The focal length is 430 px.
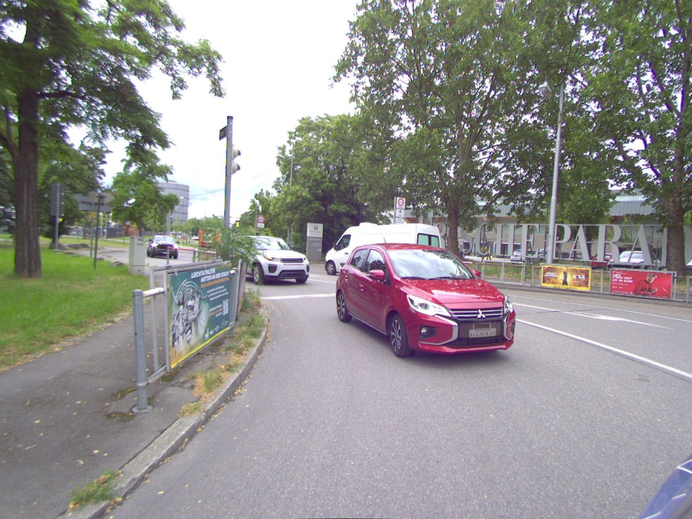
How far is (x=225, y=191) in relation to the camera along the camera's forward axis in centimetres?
787

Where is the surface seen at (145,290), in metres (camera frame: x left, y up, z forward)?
(1.66, -0.25, 3.56)

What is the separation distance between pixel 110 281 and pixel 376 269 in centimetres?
731

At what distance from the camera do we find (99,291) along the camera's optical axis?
8195mm

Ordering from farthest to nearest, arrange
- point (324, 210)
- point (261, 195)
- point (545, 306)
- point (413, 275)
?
point (261, 195)
point (324, 210)
point (545, 306)
point (413, 275)

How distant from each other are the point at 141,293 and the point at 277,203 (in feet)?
107

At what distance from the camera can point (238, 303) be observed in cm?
680

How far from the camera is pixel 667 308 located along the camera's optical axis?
11.6 meters

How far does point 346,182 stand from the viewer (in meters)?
37.2

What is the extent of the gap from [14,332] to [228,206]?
147 inches

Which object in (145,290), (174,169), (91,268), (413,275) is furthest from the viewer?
(174,169)

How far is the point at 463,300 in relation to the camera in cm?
538

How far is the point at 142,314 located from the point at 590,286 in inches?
673

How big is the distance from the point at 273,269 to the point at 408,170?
12.4 meters

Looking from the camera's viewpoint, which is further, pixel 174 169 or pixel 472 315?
pixel 174 169

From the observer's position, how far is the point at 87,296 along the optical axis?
25.2 feet

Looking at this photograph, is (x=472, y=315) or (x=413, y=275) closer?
(x=472, y=315)

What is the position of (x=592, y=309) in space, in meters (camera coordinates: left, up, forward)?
(-5.87, -1.14, 10.24)

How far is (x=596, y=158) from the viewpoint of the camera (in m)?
21.7

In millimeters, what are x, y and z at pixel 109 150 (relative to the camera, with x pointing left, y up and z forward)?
(5563, 2466, 10055)

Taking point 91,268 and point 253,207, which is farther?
point 253,207

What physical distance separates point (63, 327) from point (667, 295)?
57.1 feet

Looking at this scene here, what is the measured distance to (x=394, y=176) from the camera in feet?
84.2
